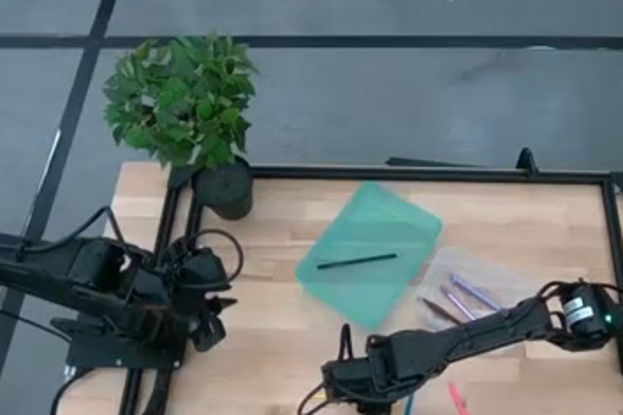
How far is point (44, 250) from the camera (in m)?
0.726
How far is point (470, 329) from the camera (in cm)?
74.7
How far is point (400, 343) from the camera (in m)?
0.775
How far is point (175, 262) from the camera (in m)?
0.874
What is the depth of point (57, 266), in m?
0.709
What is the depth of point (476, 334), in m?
0.742
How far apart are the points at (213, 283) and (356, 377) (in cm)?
24.8
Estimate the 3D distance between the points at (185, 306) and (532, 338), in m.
0.452
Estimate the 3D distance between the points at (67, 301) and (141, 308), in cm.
18.1
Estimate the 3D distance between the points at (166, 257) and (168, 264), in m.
0.012
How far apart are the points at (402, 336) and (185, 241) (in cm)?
37.6
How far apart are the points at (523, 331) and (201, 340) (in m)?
0.464
